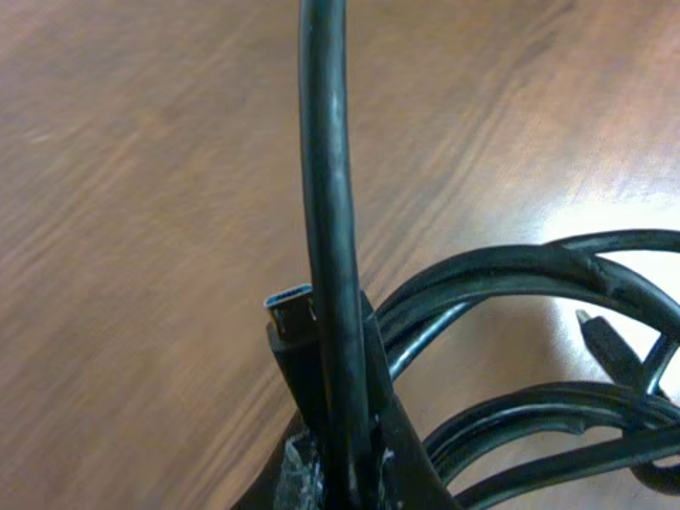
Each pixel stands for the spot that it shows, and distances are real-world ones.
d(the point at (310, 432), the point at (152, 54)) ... 292 mm
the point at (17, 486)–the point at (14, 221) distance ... 134 mm
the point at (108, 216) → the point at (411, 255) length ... 176 mm
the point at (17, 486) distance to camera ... 222 mm
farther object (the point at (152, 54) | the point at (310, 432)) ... The point at (152, 54)
